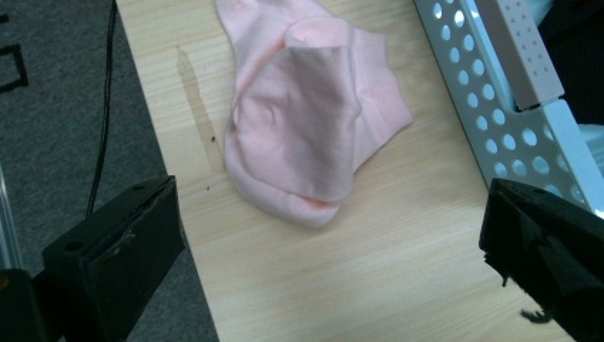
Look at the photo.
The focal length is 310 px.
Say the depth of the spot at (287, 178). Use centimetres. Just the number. 19.7
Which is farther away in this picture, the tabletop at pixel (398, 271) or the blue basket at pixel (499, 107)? tabletop
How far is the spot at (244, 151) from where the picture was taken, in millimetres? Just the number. 198
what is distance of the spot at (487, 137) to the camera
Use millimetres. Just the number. 186
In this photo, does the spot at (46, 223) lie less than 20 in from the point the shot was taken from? no
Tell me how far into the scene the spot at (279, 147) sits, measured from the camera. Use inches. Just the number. 7.6
